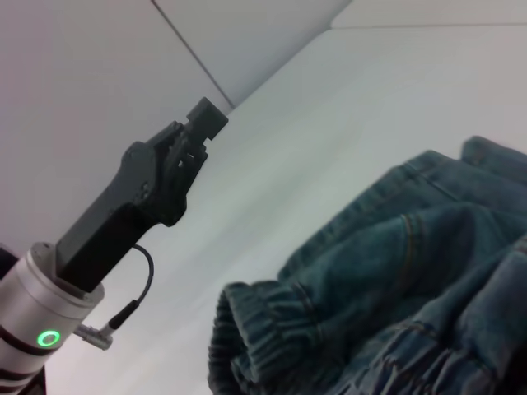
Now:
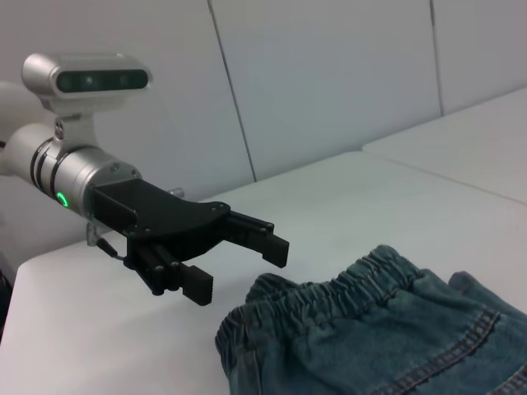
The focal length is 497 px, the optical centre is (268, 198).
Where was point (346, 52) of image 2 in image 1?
out of view
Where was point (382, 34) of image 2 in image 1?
out of view
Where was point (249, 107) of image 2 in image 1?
[193, 31]
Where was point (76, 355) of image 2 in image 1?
[113, 363]
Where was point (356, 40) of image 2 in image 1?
out of view
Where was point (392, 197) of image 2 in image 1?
[377, 71]
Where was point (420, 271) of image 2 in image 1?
[424, 159]
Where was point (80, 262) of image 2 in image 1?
hidden
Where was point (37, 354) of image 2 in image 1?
[78, 373]
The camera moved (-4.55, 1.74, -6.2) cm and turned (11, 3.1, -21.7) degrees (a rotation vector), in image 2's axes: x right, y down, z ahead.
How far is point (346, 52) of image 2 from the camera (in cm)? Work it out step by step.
Match in image 1: out of view, so can't triangulate
Depth ≈ 85.4 cm
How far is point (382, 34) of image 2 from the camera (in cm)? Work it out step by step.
Match in image 1: out of view, so can't triangulate
Depth ≈ 86.5 cm
